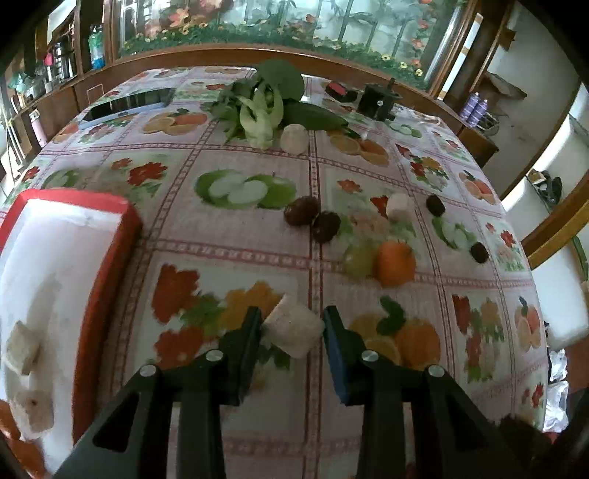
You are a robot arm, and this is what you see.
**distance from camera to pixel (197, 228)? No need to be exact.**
Approximately 15 cm.

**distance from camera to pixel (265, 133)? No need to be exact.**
Approximately 19 cm.

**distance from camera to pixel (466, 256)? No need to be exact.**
Approximately 20 cm.

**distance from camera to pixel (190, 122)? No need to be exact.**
Approximately 23 cm.

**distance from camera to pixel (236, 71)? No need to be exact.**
Approximately 34 cm.

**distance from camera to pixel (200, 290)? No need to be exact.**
Approximately 13 cm.

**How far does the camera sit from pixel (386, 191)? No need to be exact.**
22 cm.

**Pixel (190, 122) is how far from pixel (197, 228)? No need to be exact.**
17 cm or so.

